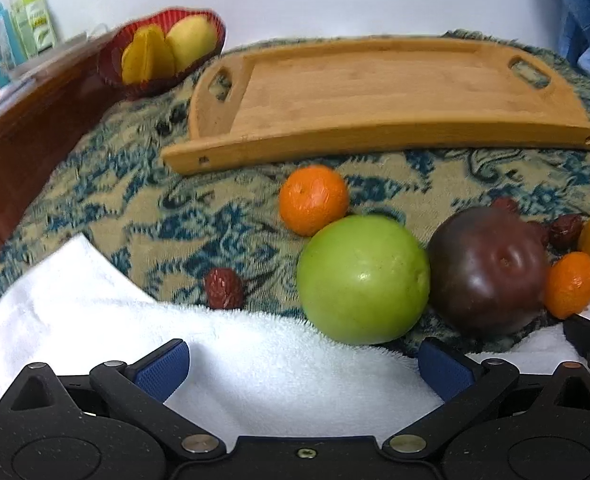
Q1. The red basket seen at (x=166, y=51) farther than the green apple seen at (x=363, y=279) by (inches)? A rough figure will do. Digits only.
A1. 12

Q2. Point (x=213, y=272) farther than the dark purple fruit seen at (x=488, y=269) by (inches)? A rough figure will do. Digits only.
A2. 2

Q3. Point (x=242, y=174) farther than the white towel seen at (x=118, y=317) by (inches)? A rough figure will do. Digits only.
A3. 3

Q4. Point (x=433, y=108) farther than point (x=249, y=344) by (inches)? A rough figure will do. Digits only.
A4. 5

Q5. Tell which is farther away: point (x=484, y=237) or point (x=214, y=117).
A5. point (x=214, y=117)

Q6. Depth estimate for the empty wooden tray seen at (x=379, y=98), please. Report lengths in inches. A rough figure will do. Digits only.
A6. 12

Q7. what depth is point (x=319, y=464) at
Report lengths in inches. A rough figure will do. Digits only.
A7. 2

